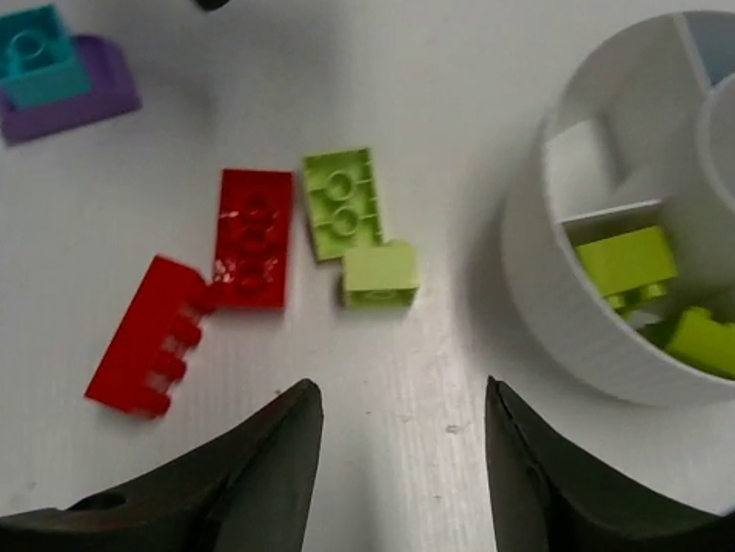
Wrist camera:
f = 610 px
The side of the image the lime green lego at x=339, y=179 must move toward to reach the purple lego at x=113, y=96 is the left.
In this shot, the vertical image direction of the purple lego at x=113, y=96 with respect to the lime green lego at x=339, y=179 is up.
